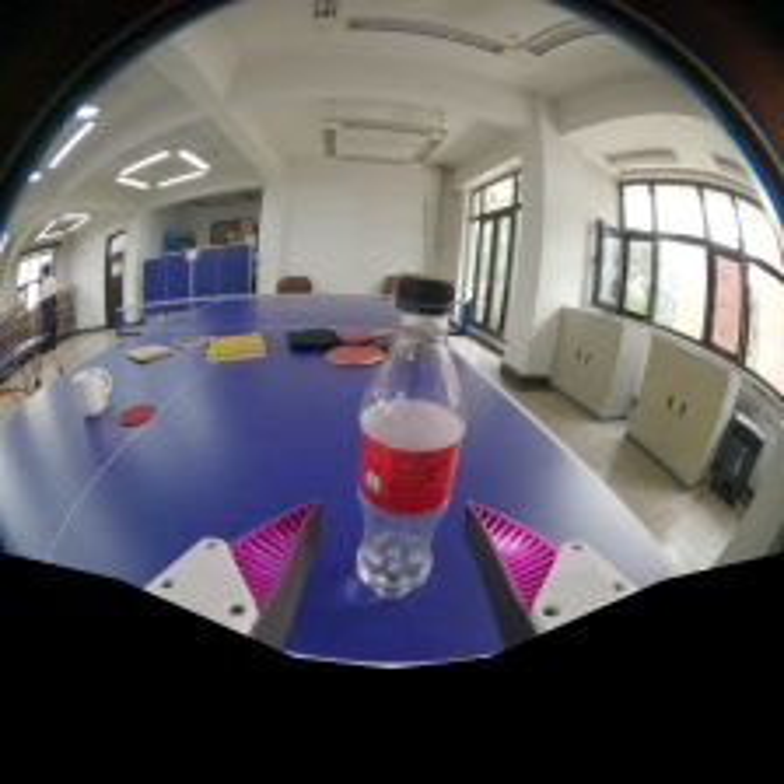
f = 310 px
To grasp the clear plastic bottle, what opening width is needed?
2 inches.
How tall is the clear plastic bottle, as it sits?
9 inches.
